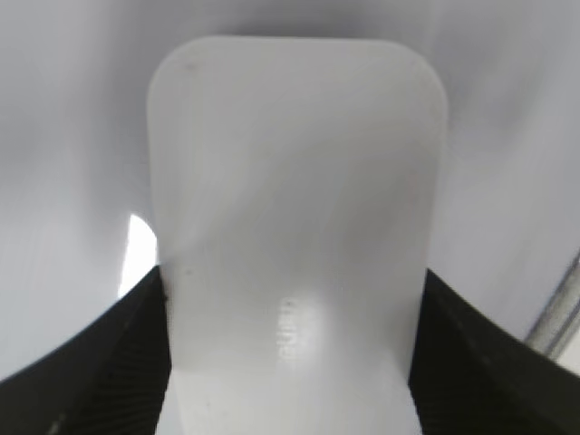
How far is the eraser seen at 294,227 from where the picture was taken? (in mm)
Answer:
106
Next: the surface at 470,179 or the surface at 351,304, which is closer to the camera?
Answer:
surface at 351,304
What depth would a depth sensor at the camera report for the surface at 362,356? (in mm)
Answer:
117
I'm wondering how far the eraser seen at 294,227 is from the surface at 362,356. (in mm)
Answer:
41
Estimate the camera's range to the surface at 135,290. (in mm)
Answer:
101
